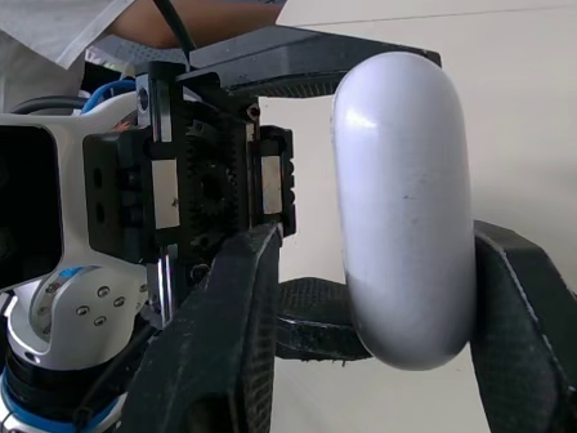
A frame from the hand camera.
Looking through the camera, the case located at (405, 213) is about 7.4 cm away.
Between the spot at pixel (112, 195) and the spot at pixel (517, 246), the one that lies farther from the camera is the spot at pixel (112, 195).
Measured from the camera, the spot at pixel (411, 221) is 7.4 cm away.
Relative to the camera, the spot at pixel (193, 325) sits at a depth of 6.7 cm.
